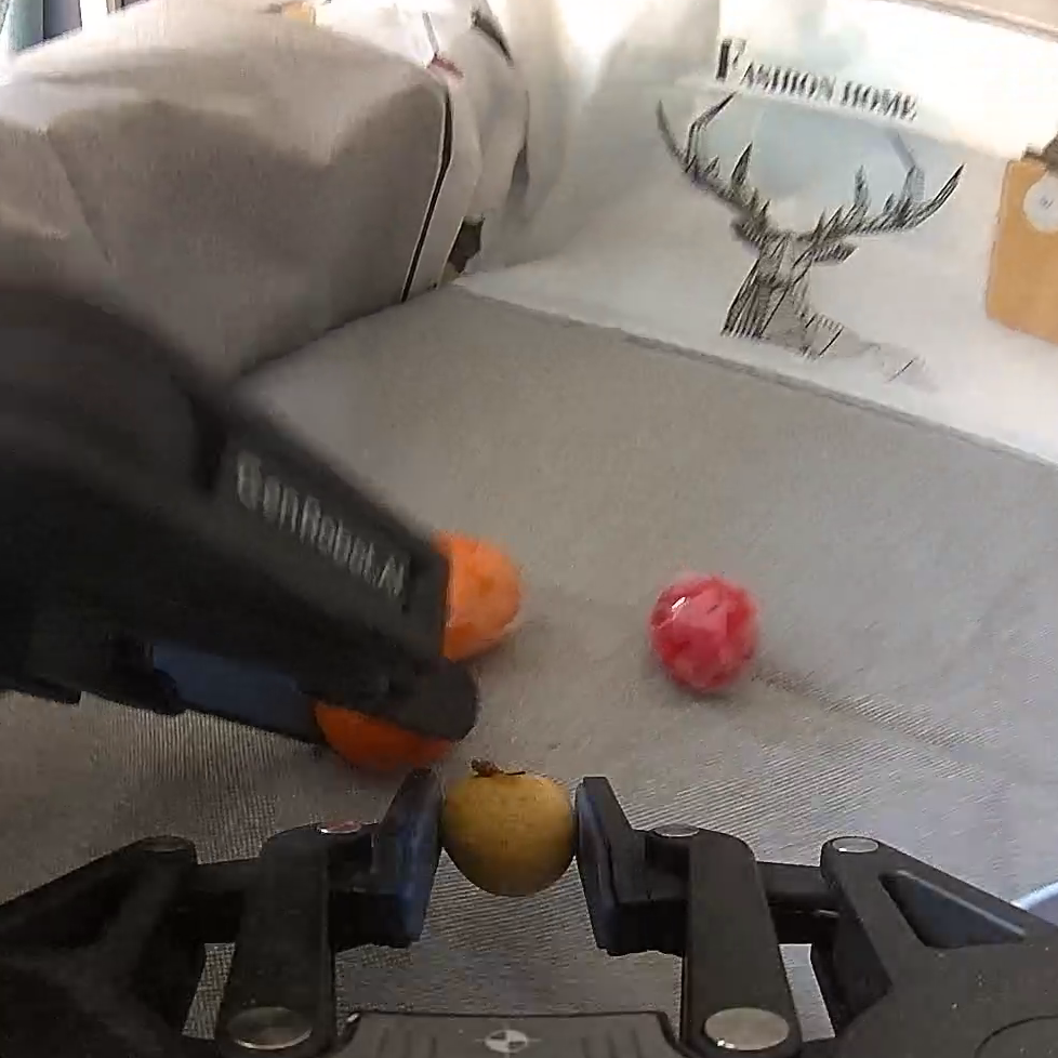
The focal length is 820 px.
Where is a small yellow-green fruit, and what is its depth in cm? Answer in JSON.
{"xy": [507, 827], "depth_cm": 12.1}
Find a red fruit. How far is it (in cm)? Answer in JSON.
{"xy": [706, 617], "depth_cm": 21.8}
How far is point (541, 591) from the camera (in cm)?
25.8
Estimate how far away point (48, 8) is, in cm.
50.5
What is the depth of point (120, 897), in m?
0.078
